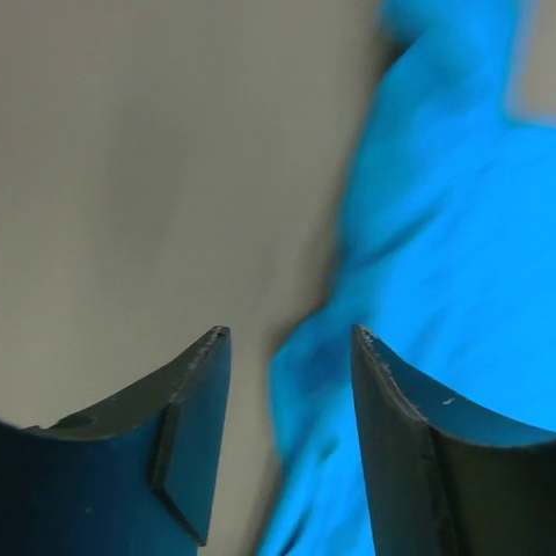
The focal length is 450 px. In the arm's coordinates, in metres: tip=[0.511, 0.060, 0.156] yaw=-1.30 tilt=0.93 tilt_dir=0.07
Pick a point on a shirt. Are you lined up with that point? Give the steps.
Shirt: pixel (466, 266)
Where the gripper would land, going straight down: (238, 317)
Offset right in the picture ≈ 0.152 m
Offset up in the picture ≈ 0.031 m
Picture right, in the arm's axes = (cos(yaw), sin(yaw)) = (cos(-1.30), sin(-1.30)) = (0.267, -0.964)
Picture up, in the arm's axes = (-sin(yaw), cos(yaw)) = (0.964, 0.267)
Move = offset right × picture right + offset up × picture up = 0.152 × (0.267, -0.964) + 0.031 × (0.964, 0.267) = (0.070, -0.138) m
New position = tip + move = (0.511, 0.060) + (0.070, -0.138) = (0.581, -0.078) m
Length of the move = √(0.070² + (-0.138)²) = 0.155 m
Lined up (within 0.02 m)? 0.155 ≥ 0.02, so no
